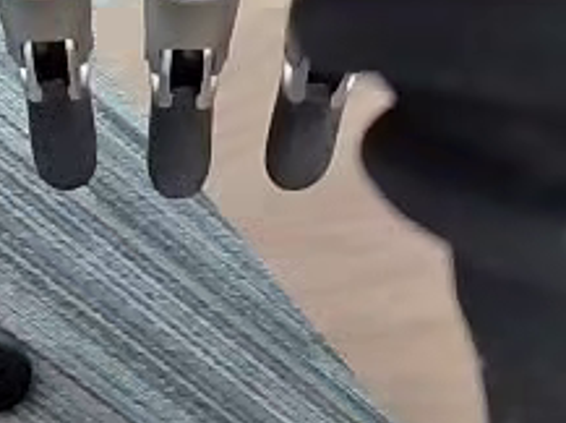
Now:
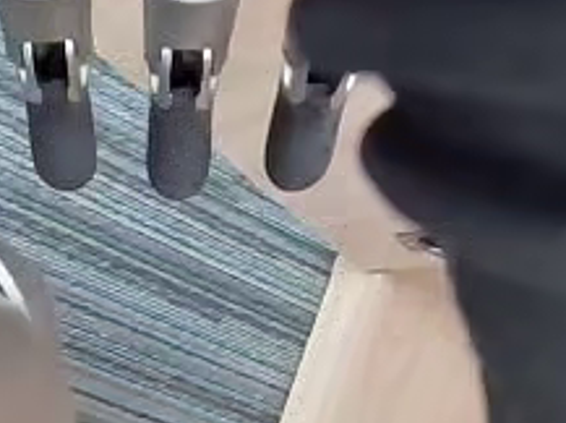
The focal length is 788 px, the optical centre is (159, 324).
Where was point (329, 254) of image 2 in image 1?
out of view
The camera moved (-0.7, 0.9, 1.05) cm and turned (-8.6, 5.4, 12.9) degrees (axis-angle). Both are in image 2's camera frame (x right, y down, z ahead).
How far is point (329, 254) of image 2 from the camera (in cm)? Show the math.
In image 1: out of view, so can't triangulate
Depth ≈ 70.0 cm
